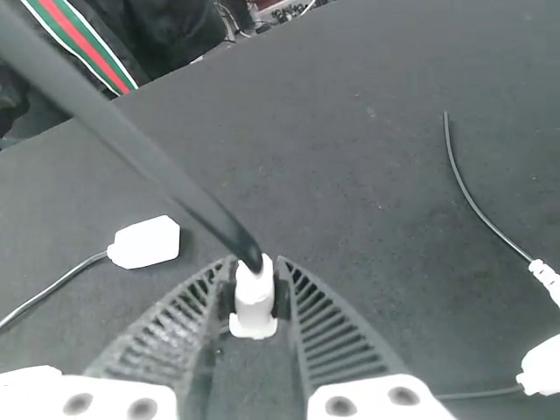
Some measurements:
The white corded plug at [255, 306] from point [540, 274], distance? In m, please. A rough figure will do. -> About 0.18 meters
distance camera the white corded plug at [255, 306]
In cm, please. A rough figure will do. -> About 12 centimeters
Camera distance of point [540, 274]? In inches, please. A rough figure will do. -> About 9 inches
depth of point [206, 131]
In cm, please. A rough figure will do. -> About 35 centimeters
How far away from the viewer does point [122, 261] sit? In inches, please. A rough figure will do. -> About 12 inches
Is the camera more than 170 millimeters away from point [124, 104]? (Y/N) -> Y
